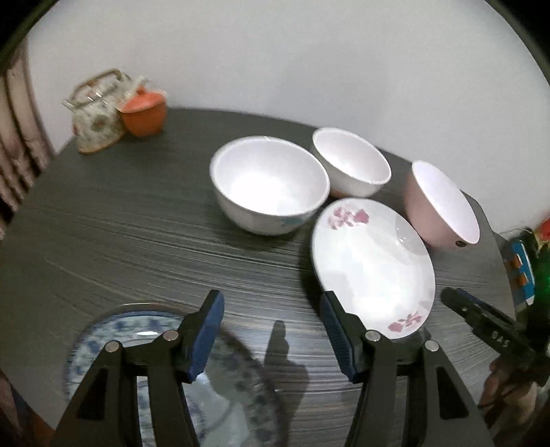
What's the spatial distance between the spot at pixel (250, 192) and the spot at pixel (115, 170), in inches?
8.3 in
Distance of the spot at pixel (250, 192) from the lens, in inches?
9.4 in
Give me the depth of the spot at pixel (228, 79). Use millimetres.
314 mm
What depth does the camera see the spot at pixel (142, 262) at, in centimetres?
18.2 cm
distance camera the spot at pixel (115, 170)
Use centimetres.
24.1 cm
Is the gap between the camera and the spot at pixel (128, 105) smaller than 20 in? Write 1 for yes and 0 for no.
1
